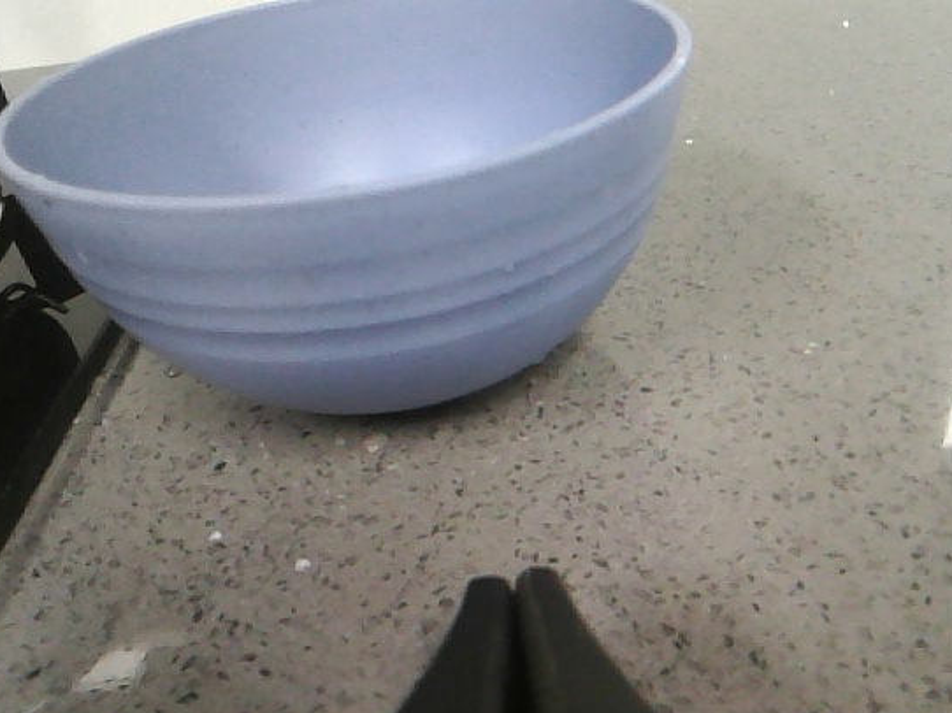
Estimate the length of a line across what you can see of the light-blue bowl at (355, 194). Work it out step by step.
Real size ~ 11.9 cm
Edges: (23, 207), (650, 207)
Apparent size = 650 - 23 = 627 px
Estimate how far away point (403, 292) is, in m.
0.150
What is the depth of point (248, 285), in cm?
15.4
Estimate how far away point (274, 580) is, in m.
0.171
